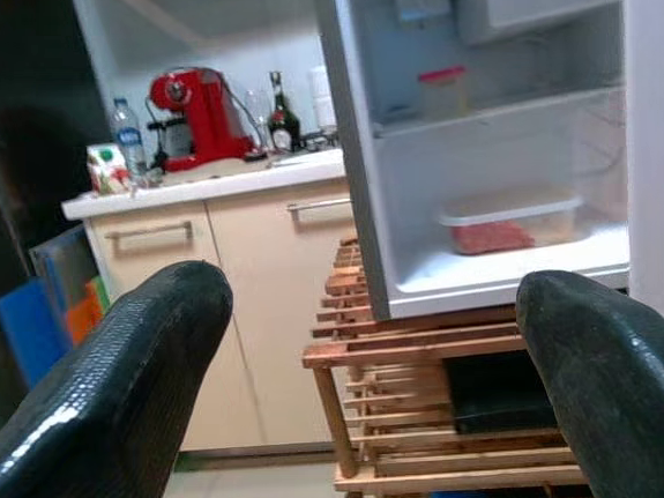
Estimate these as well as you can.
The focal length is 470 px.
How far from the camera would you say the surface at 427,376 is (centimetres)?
76.3 cm

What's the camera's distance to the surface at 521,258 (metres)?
0.598 m

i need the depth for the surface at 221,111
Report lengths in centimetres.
132.1 cm

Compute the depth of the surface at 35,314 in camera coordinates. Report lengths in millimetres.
1035 mm

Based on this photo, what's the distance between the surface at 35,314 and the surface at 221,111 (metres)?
0.697 m

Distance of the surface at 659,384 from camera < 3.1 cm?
nope

